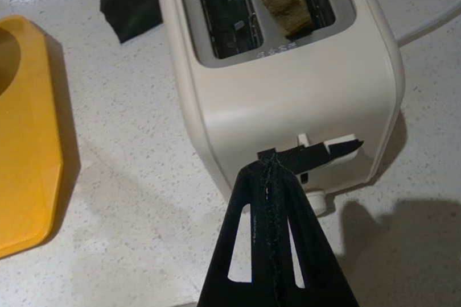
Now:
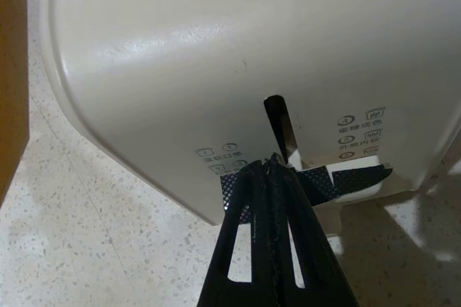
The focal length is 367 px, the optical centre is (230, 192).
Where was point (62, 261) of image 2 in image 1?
[122, 256]
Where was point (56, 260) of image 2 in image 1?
[116, 255]
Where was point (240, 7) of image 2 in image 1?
[293, 97]
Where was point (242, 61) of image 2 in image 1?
[293, 118]
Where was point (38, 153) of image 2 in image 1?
[91, 177]
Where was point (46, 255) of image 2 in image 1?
[108, 253]
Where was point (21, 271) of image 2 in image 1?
[88, 267]
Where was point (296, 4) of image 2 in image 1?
[317, 96]
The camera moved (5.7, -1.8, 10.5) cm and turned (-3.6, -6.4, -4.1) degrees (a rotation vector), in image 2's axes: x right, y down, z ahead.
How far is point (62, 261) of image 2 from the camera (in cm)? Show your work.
Match in image 1: (122, 256)
Lens distortion: small
With the camera's turn undone = (122, 256) rotated by (3.6, 6.4, 4.1) degrees = (163, 225)
Disparity in x = 163 − 62 = 101 px
Pixels from centre = 163 − 230 = -67 px
Depth = (focal length × move right − pixels from centre × move ahead) / disparity = (367 × 5.7 − (-67) × 10.5) / 101 = (2091.9 − (-703.5)) / 101 = 2795.4 / 101 = 27.7 cm
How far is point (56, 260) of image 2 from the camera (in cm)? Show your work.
Match in image 1: (116, 255)
Lens distortion: small
With the camera's turn undone = (116, 255) rotated by (3.6, 6.4, 4.1) degrees = (157, 224)
Disparity in x = 157 − 56 = 101 px
Pixels from centre = 157 − 230 = -73 px
Depth = (focal length × move right − pixels from centre × move ahead) / disparity = (367 × 5.7 − (-73) × 10.5) / 101 = (2091.9 − (-766.5)) / 101 = 2858.4 / 101 = 28.3 cm
